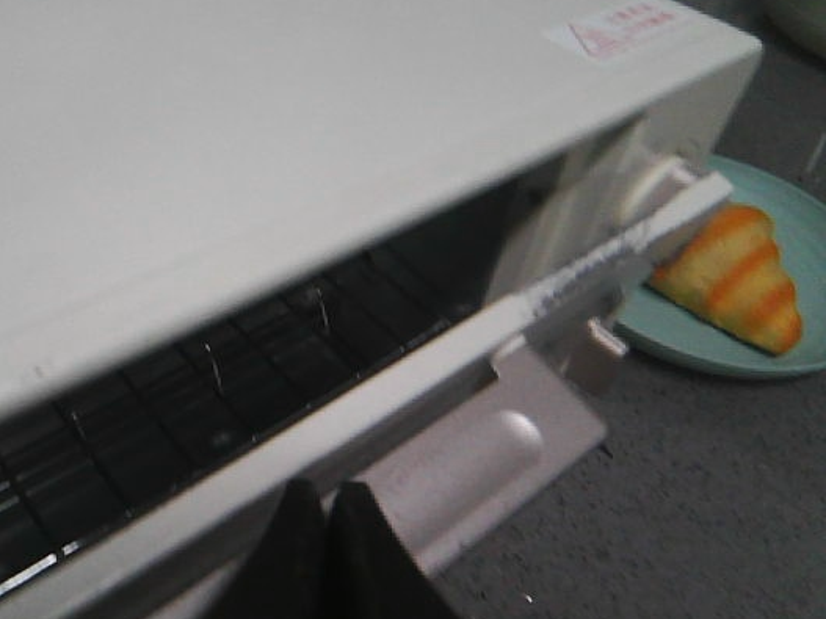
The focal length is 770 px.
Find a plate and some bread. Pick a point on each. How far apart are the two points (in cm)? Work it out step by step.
Plate: at (663, 329), depth ≈ 42.3 cm
Bread: at (726, 278), depth ≈ 41.8 cm
Offset in the image plane ≈ 4.1 cm
Depth offset = 42.3 − 41.8 = 0.5 cm
Straight-line distance = √(offset in the image plane² + depth offset²) = √(4.1² + 0.5²) = 4.1 cm
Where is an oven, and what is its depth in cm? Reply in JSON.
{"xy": [179, 243], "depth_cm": 14.6}
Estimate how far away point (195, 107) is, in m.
0.178
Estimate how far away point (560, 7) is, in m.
0.229
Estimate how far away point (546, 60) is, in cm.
20.6
